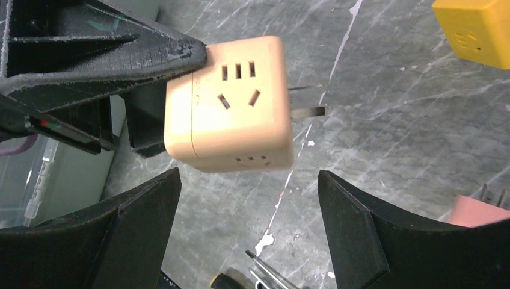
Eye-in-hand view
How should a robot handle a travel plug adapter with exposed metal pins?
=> Grip it firmly by its plastic body and avoid bending the pins.
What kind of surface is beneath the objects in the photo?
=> A grey, marbled surface
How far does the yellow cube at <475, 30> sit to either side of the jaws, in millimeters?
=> 169 millimetres to the right
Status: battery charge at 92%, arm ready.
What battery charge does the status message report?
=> The battery charge is 92%.
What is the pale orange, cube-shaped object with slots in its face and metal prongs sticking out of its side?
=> It is a plug adapter.
